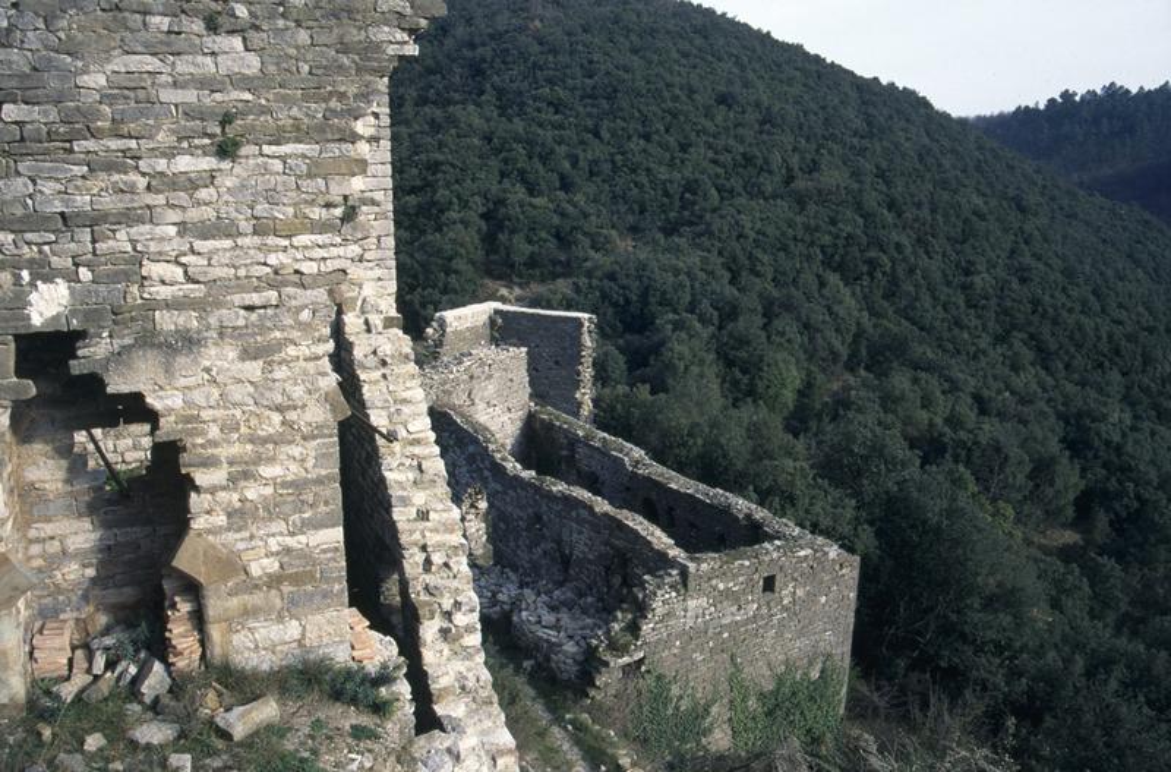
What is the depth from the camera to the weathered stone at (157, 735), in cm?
484.0
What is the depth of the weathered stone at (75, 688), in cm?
514.1
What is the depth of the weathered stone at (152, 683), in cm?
516.4
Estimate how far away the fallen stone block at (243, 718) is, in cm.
495.3
